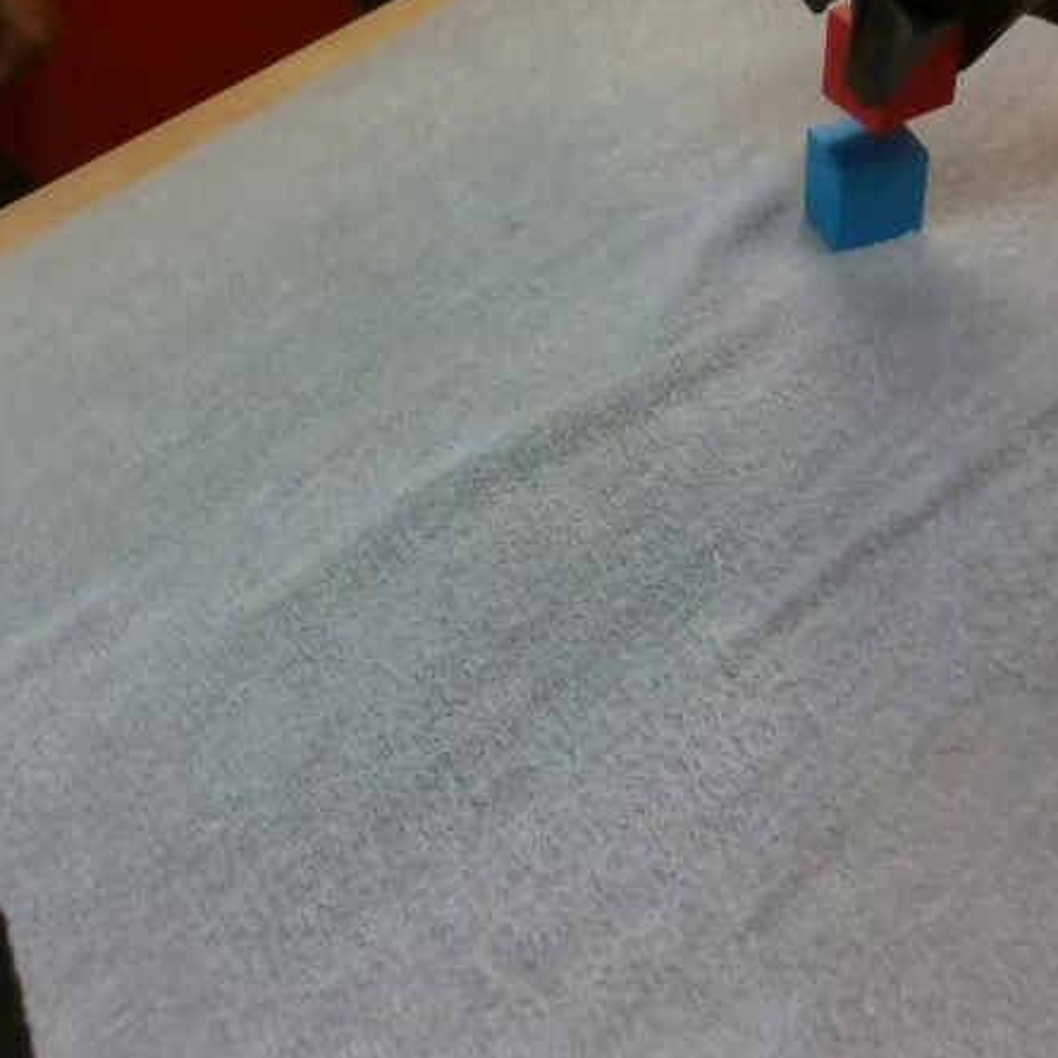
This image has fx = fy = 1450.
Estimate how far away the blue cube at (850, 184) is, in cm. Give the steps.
Actual size ≈ 4.9 cm
Edges: (808, 183), (925, 188)
Apparent size = sqrt((925 - 808)^2 + (188 - 183)^2) = 117 px
Depth = focal length * actual size / apparent size = 1450 * 4.9 / 117 = 60.7 cm
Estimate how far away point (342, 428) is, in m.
0.606
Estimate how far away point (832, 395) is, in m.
0.578
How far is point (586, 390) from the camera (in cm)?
60.1
